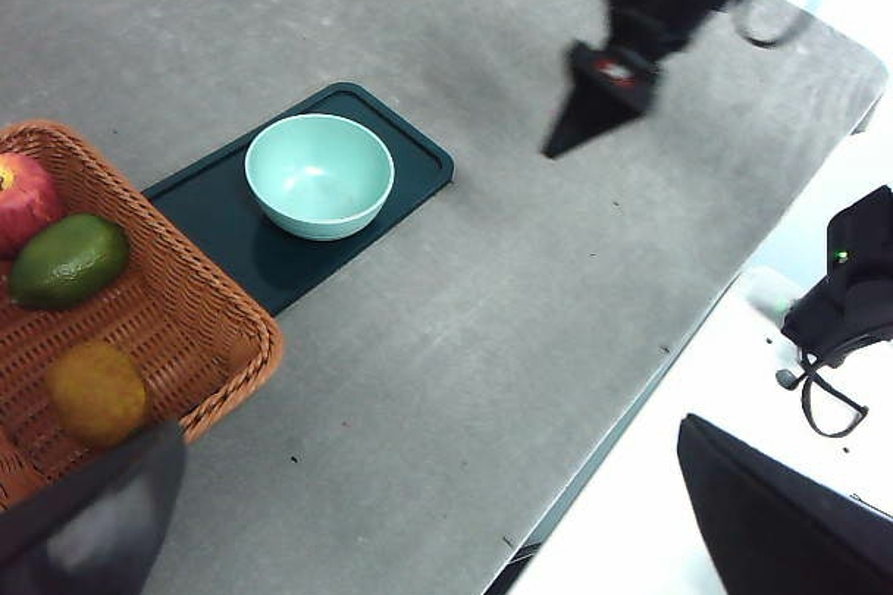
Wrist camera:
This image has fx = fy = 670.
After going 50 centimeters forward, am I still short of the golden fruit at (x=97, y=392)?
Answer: No.
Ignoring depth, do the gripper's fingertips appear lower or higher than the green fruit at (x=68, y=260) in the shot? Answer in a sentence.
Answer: The gripper's fingertips are lower in the shot.
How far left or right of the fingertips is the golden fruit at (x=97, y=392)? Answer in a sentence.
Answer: To line the gripper up with the golden fruit at (x=97, y=392), it needs to move 21.0 centimeters left.
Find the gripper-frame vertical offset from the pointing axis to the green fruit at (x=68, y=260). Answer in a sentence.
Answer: The up/down offset of the green fruit at (x=68, y=260) from the tool axis, in the gripper's frame, is 8.0 centimeters down.
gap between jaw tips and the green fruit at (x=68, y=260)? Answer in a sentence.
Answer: Right now, the green fruit at (x=68, y=260) is 42.4 centimeters from the gripper tips.
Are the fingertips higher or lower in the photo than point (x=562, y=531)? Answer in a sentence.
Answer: The fingertips are higher in the photo.
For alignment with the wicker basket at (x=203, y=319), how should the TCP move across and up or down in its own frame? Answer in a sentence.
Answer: To line the gripper up with the wicker basket at (x=203, y=319) in its own frame, it should move 16.7 centimeters left and 12.7 centimeters down.
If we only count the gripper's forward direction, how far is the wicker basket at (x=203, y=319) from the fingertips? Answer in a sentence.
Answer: Projected onto the approach axis, the distance from the fingertips to the wicker basket at (x=203, y=319) comes to 33.6 centimeters.
